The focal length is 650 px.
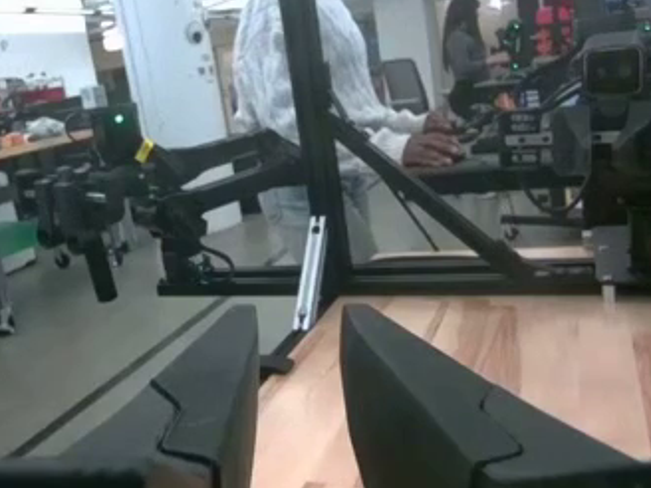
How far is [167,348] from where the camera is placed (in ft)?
9.643

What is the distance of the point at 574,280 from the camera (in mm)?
762

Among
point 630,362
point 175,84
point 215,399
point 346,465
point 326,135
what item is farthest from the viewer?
point 175,84

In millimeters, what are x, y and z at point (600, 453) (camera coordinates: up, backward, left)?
(-20, -65, -26)

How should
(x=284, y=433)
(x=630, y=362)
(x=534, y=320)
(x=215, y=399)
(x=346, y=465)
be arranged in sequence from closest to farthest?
(x=215, y=399), (x=346, y=465), (x=284, y=433), (x=630, y=362), (x=534, y=320)

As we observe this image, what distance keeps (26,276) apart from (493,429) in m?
4.876

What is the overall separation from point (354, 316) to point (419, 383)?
2.6cm

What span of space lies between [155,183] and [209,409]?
87.9cm

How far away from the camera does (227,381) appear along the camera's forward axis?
0.076 meters

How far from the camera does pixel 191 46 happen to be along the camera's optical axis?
172.73 inches

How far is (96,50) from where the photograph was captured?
16.867 ft

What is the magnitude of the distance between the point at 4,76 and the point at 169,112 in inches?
66.29

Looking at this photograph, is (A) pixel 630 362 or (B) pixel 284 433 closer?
(B) pixel 284 433

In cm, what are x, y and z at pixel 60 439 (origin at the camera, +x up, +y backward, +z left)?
(-71.4, -226.4, 96.6)

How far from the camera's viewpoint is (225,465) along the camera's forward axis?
0.062 meters

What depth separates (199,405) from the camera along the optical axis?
0.069 m

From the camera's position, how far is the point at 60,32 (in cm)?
506.1

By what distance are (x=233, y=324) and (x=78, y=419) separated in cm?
256.4

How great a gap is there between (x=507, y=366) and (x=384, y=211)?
419mm

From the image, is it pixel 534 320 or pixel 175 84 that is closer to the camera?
pixel 534 320

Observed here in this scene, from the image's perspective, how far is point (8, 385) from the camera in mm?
2717

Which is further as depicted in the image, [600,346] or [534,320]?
[534,320]

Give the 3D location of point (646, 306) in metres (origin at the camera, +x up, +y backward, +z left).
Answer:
(-0.063, -0.704, -0.322)
